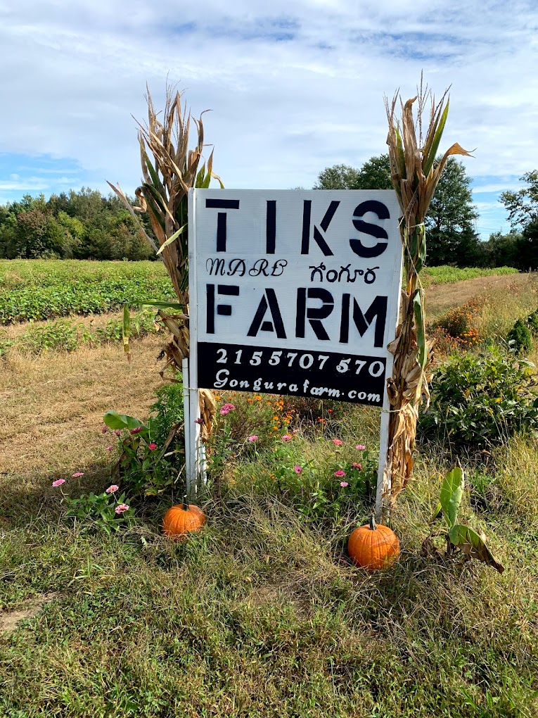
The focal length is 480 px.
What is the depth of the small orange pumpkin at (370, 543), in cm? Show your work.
Edge pixels: (352, 561), (393, 531)
True size ~ 28.3 cm
Apparent size = sqrt((393 - 352)**2 + (561 - 531)**2) = 51 px
Distance = focal length * true size / apparent size = 480 * 28.3 / 51 = 266.4 cm
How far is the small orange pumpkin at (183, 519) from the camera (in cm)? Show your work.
Edge pixels: (162, 521), (205, 521)
True size ~ 26.6 cm
Apparent size = 205 - 162 = 43 px
Distance = focal length * true size / apparent size = 480 * 26.6 / 43 = 296.9 cm
